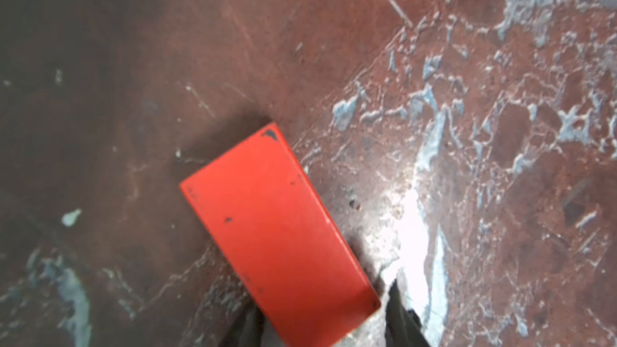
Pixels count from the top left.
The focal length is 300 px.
How far are the fingers' ends from the red block near [278, 233]? About 3.1 cm.
